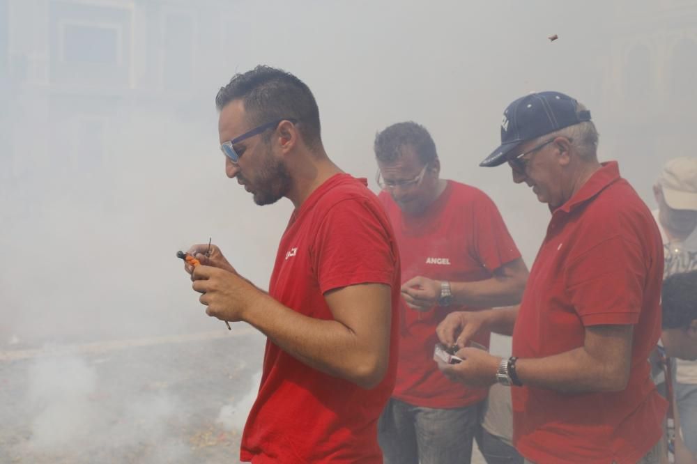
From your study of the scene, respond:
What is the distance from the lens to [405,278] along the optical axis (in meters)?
3.33

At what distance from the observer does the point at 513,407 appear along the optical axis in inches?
99.6

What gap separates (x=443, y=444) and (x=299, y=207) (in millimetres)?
1666

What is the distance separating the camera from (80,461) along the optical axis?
4184 millimetres

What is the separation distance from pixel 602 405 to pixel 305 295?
3.68 feet

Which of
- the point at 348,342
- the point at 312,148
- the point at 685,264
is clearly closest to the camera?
the point at 348,342

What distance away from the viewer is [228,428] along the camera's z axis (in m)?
4.79

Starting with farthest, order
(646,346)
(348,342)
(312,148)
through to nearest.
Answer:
(646,346)
(312,148)
(348,342)

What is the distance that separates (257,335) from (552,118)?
5.50 m

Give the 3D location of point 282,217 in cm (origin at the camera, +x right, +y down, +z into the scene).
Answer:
(-98, -22, 1053)

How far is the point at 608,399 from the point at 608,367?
19 cm

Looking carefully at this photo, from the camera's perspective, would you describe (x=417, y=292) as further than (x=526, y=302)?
Yes

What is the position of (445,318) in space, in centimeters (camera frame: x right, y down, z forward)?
(41, 37, 301)

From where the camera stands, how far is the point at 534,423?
238cm

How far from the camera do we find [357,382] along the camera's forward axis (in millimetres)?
1576

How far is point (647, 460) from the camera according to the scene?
2.27m

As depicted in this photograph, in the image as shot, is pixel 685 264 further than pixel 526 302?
Yes

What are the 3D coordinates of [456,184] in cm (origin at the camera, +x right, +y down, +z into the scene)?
(52, -23, 342)

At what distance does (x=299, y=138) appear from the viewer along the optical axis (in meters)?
1.80

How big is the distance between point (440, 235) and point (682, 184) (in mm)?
1504

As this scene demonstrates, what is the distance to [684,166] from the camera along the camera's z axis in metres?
3.86

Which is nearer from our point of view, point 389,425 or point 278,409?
point 278,409

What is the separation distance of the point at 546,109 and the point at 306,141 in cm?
95
